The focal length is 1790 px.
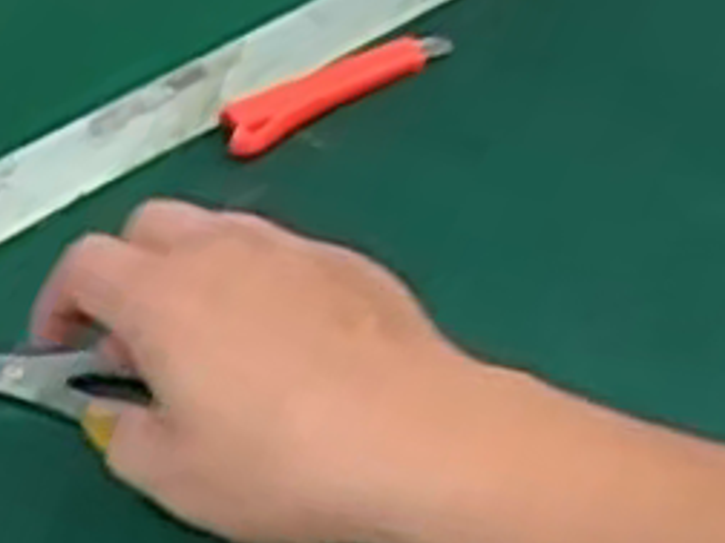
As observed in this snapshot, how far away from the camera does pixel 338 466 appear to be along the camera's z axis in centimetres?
46.2

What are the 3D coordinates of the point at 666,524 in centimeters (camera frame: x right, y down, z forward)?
(7.6, 6.4, 46.2)

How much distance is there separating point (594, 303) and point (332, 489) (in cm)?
25.6

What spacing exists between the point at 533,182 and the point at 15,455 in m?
0.263

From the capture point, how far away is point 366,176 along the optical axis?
0.710 meters

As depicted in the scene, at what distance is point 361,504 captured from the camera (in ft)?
1.513

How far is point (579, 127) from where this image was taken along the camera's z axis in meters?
0.761

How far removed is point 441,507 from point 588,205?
293 millimetres

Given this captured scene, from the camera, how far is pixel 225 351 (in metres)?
0.476

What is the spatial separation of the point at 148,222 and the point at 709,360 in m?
0.255

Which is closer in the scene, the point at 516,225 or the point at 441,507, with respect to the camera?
the point at 441,507

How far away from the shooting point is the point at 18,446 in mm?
571

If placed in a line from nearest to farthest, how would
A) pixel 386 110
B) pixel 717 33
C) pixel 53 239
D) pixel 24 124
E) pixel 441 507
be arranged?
1. pixel 441 507
2. pixel 53 239
3. pixel 386 110
4. pixel 717 33
5. pixel 24 124

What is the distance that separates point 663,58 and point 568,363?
0.615 ft

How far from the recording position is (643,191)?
2.410ft

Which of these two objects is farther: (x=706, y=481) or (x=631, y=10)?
(x=631, y=10)

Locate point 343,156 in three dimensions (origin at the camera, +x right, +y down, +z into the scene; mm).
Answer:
(-8, -45, 709)

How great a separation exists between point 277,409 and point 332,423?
15 millimetres

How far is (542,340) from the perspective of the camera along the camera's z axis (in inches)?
27.12

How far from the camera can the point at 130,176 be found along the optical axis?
0.689 m

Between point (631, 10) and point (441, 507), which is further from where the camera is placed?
point (631, 10)

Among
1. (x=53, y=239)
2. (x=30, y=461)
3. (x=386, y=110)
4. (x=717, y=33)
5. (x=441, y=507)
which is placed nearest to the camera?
(x=441, y=507)

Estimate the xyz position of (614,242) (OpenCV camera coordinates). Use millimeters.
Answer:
(98, -11, 717)
